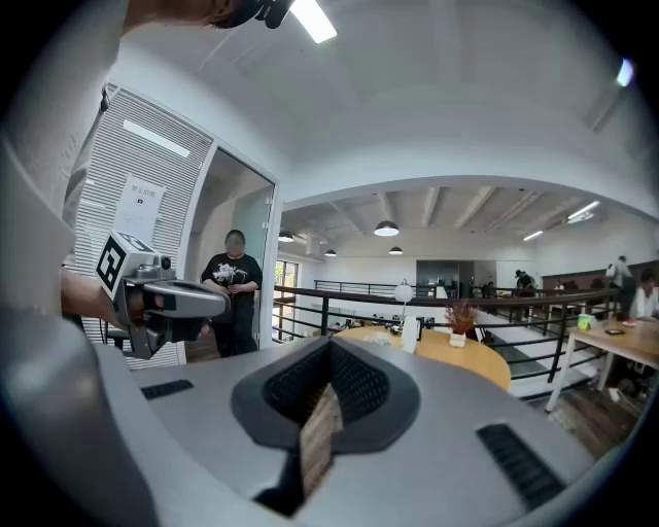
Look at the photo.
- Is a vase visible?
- Yes.
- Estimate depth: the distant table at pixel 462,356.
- 0.55 m.
